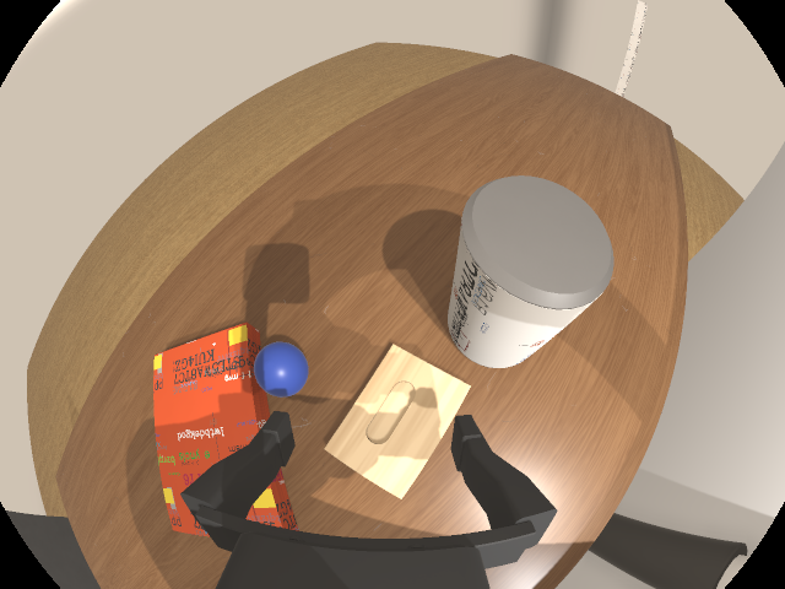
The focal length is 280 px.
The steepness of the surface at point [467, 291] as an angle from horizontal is 90°.
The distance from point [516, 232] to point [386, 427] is 0.143 metres.
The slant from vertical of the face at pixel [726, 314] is 0°.
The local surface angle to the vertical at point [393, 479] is 90°.
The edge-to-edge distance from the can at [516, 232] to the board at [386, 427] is 0.017 metres.
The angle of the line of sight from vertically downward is 28°.
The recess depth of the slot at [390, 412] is 0.004 metres.
